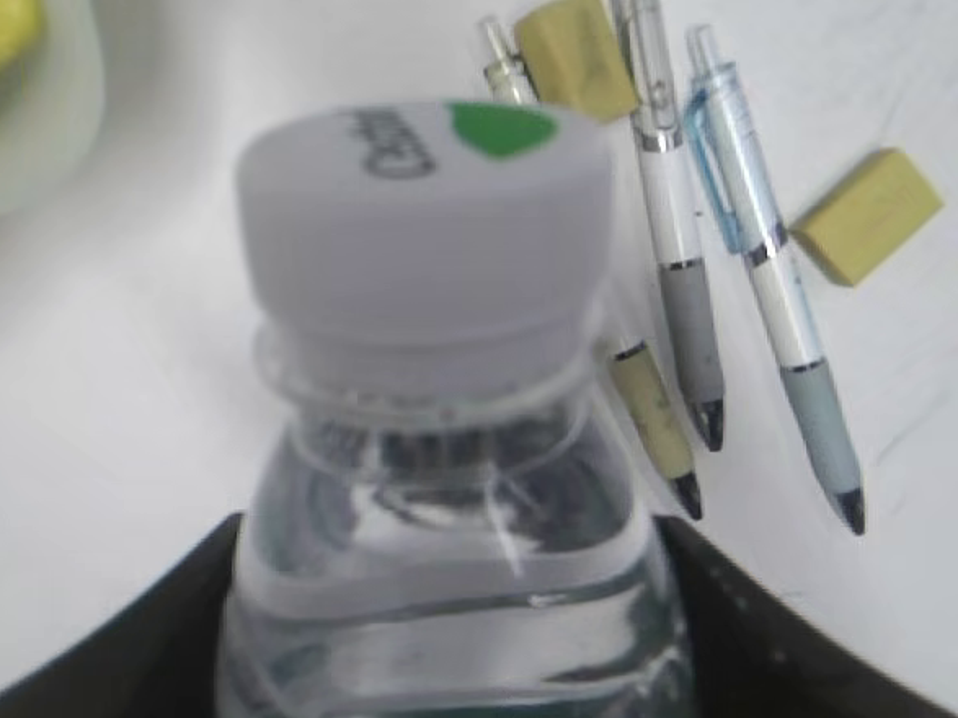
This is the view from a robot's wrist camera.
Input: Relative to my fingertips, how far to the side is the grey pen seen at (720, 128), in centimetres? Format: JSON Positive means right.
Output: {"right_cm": 6.8}
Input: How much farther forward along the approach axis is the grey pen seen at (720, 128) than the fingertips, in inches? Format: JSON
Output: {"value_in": 4.4}
